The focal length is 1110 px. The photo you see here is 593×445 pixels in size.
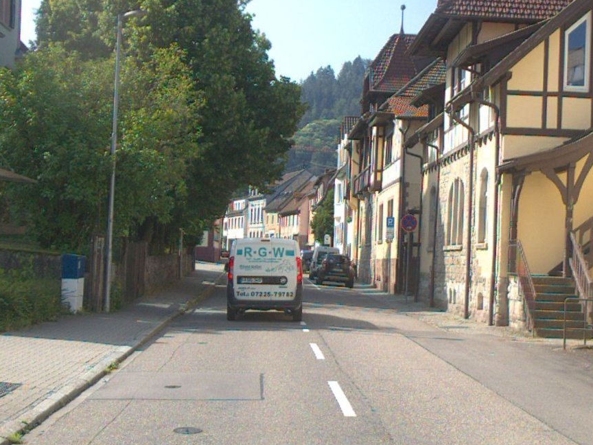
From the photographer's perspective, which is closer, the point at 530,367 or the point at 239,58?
the point at 530,367

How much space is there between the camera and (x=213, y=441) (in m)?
9.07

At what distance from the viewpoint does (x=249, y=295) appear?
24.8 m

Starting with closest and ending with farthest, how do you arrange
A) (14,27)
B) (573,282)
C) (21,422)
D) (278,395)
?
(21,422), (278,395), (573,282), (14,27)

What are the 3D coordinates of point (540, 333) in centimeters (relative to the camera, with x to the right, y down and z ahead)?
(528, 229, 2402)

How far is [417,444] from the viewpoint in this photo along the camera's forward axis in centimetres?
913

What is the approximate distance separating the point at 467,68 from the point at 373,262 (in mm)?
32181

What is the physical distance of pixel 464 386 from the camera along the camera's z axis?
13716mm

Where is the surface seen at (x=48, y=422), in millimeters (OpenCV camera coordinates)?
(-2275, 1747, 10104)

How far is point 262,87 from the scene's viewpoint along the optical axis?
136ft

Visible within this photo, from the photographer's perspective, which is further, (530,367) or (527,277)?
(527,277)

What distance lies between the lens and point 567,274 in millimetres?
25918

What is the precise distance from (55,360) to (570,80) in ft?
61.1

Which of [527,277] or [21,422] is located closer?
[21,422]

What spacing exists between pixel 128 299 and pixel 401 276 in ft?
70.9

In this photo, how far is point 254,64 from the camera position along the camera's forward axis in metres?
41.7

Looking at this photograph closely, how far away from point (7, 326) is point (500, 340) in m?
9.63

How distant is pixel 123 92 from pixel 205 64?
11796mm

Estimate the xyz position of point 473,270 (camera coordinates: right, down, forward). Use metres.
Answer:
(4.86, 1.26, 30.46)

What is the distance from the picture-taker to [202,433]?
9.52m

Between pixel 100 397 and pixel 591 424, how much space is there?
16.6ft

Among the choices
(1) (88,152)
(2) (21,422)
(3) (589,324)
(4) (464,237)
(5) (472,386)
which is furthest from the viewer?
(4) (464,237)

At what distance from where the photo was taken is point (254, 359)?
641 inches
